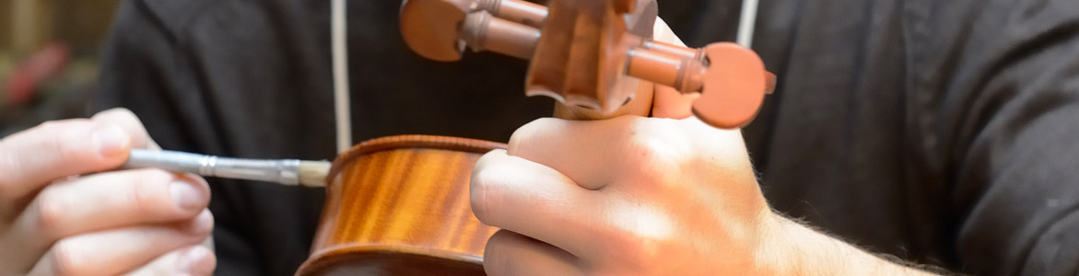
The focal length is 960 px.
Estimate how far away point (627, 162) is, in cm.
30.1
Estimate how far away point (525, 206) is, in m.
0.303
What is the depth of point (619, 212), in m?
0.302
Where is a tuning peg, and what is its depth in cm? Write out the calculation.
Pixel: (708, 76)
Endpoints: (628, 54), (769, 92)
Span in pixels = sqrt((769 - 628)^2 + (92 - 54)^2) = 146 px
Real span ≈ 4.0 cm
Distance from the camera = focal length * real span / span in pixels = 960 * 4.0 / 146 = 26.3 cm
